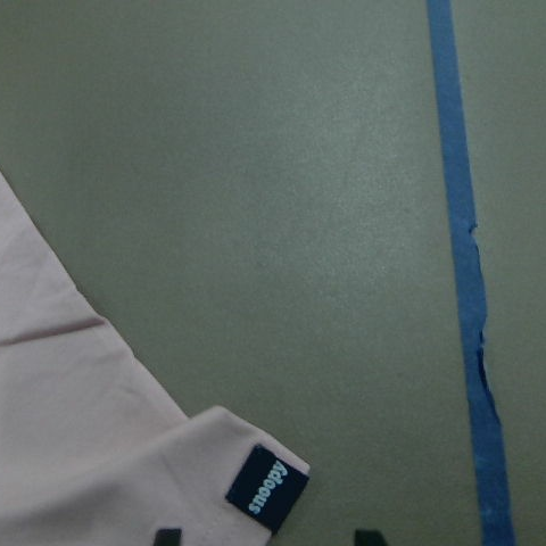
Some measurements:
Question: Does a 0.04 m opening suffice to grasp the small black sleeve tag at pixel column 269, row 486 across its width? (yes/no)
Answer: yes

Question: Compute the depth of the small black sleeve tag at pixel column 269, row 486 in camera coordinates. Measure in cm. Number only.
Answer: 17.3

